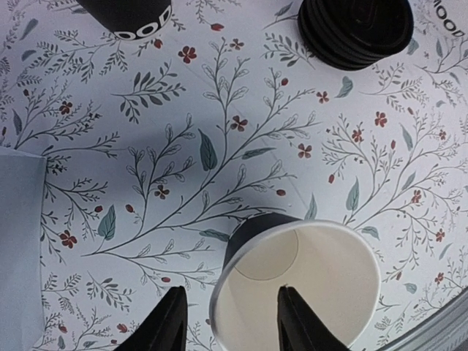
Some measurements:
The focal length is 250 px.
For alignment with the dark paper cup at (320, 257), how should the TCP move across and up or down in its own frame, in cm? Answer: Right 5.8 centimetres, down 2.8 centimetres
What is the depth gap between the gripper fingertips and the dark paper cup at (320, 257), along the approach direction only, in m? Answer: Approx. 0.049 metres
